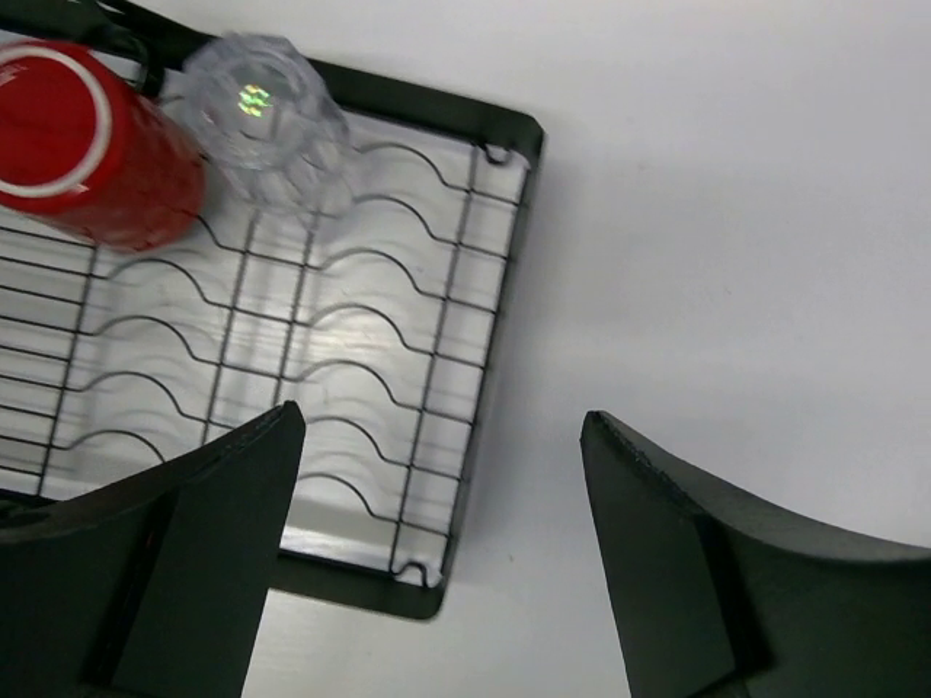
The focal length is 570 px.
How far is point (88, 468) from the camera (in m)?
0.344
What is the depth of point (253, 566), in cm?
11.9
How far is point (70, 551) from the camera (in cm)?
6.4
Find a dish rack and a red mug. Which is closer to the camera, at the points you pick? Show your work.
Dish rack: at (360, 313), depth ≈ 35.6 cm
Red mug: at (98, 166), depth ≈ 26.0 cm
Comparison: 26.0 < 35.6
Closer: red mug
